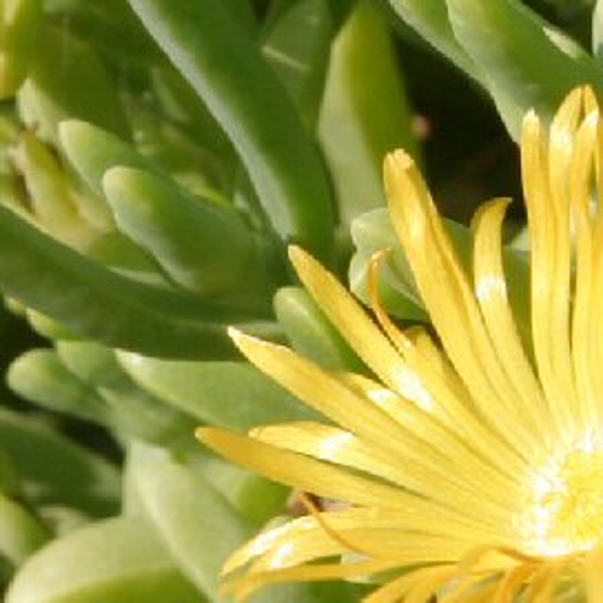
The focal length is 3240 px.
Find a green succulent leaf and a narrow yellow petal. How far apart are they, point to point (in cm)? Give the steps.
Green succulent leaf: pixel (216, 391), depth ≈ 25.5 cm
Narrow yellow petal: pixel (546, 276), depth ≈ 21.9 cm
Gap in the image plane ≈ 2.7 cm
Depth gap = 25.5 - 21.9 = 3.6 cm
Distance = √(gap in the image plane² + depth gap²) = √(2.7² + 3.6²) = 4.5 cm
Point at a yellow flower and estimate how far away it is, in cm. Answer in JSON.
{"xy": [533, 409], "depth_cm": 23.0}
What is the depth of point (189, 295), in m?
0.25
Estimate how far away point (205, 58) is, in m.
0.24
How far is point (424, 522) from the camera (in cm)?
21.7
